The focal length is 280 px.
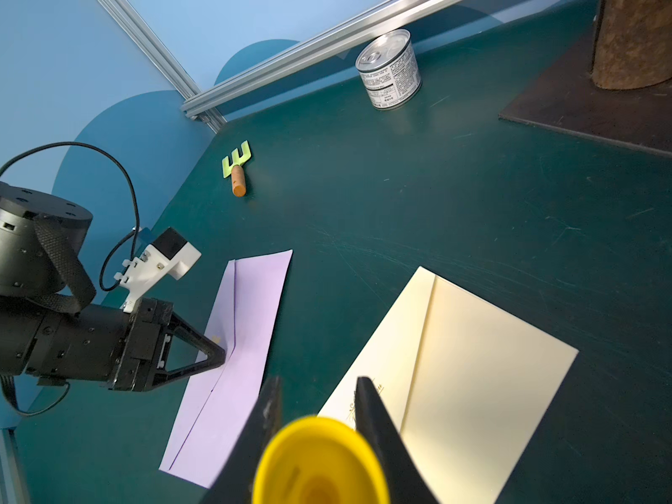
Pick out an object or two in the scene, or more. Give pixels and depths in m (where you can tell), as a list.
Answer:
- yellow glue stick [321, 458]
- cream envelope [474, 371]: 0.209 m

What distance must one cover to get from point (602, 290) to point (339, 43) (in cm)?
45.2

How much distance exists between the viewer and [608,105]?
26.6 cm

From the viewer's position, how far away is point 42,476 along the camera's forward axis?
352 mm

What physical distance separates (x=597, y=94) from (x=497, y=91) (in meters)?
0.090

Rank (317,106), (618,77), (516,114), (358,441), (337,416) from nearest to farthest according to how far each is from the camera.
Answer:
(358,441) → (337,416) → (618,77) → (516,114) → (317,106)

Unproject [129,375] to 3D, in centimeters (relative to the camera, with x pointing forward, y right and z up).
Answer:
(22.3, -17.2, -9.5)

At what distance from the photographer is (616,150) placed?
246 millimetres

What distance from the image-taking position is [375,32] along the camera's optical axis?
16.43 inches

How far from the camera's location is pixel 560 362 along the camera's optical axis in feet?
0.635

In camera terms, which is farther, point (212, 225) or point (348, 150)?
point (212, 225)

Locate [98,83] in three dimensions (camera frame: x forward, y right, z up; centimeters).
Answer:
(51.6, -48.8, 32.2)

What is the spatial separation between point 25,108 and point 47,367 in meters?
0.509

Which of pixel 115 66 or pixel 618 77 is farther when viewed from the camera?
pixel 115 66

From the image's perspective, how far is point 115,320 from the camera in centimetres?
23.2

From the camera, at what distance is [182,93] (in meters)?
0.660

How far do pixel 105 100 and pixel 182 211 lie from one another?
0.262 meters

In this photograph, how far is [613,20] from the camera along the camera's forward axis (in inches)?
9.13
